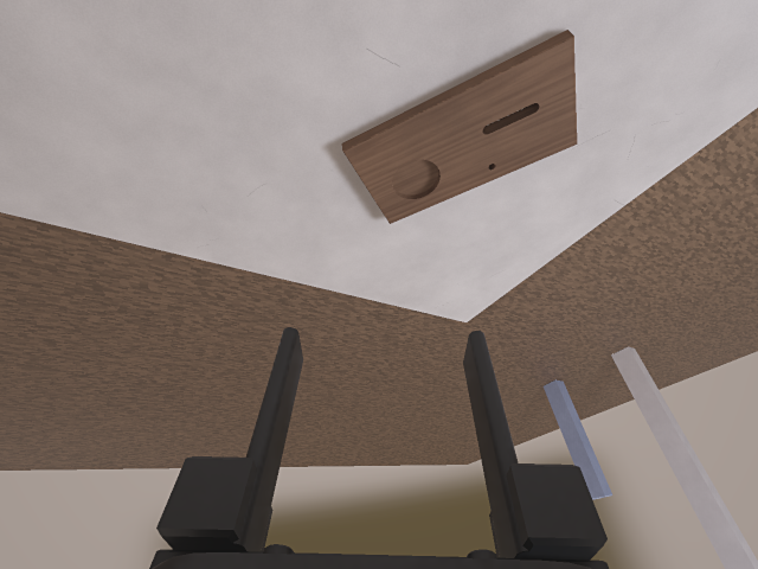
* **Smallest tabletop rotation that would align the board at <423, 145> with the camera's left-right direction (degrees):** 25°
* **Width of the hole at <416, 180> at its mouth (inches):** 1.3 inches
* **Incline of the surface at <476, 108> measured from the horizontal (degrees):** 0°
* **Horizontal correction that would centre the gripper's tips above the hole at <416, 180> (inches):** 2.9 inches
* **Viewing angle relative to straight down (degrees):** 54°
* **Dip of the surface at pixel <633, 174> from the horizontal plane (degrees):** 0°
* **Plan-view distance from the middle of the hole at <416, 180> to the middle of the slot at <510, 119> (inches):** 2.7 inches
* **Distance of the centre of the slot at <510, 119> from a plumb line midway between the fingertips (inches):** 4.1 inches
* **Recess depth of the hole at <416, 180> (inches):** 0.2 inches
